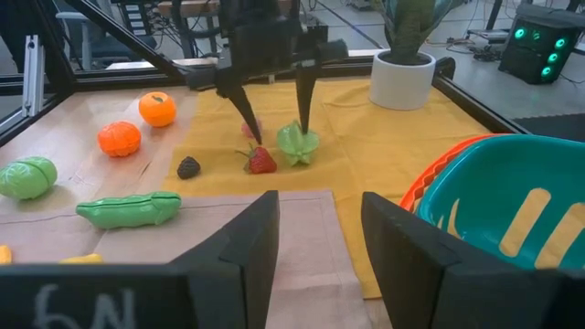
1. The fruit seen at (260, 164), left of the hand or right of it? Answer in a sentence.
Compared with the jaws, the fruit seen at (260, 164) is off to the left.
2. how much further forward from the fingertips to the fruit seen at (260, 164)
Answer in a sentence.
Along the gripper's pointing direction, the fruit seen at (260, 164) lies ahead of the fingertips by 0.235 m.
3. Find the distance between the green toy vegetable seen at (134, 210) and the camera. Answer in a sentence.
Along the camera's viewing axis, the green toy vegetable seen at (134, 210) is 0.282 m out.
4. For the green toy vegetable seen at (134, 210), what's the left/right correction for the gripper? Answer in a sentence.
Lining my fingers up with the green toy vegetable seen at (134, 210) takes a sideways move of 0.159 m left.
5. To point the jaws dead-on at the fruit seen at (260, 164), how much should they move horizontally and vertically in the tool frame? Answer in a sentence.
To line the gripper up with the fruit seen at (260, 164) in its own frame, it should move 0.046 m left and 0.069 m down.
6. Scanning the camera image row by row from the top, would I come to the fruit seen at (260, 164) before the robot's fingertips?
Yes.
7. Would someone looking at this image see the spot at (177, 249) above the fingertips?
No.
